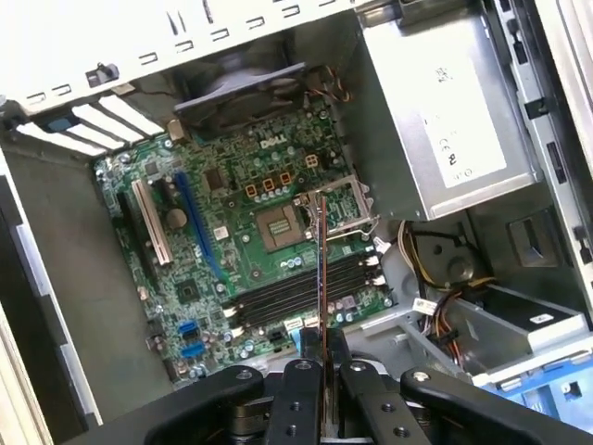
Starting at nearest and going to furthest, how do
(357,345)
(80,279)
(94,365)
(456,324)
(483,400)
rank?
1. (483,400)
2. (94,365)
3. (80,279)
4. (456,324)
5. (357,345)

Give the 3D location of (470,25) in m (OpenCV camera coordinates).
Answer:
(0.111, -0.129, 0.232)

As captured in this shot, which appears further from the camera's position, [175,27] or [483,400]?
[175,27]

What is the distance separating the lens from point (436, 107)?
0.233 m

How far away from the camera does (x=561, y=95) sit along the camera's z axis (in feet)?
0.730

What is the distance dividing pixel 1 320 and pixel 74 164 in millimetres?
177

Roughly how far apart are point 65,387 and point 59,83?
0.595 ft

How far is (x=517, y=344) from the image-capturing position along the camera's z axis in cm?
25.3

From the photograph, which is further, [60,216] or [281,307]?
[281,307]

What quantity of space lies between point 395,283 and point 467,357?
0.099 m

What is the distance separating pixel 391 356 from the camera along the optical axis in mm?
394

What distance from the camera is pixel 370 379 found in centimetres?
10.7

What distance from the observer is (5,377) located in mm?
212

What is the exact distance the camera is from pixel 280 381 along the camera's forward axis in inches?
4.52

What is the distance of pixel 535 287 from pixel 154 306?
348 millimetres

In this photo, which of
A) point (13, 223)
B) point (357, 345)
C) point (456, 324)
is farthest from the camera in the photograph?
point (357, 345)

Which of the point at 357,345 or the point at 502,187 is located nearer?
the point at 502,187

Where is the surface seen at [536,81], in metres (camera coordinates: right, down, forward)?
(0.148, -0.090, 0.224)

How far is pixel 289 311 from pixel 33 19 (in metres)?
0.399

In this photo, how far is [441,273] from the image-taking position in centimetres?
39.1

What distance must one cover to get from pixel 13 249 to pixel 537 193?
341 millimetres

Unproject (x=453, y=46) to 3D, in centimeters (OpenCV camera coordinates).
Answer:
(10.0, -11.5, 23.2)

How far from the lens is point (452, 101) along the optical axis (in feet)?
0.765
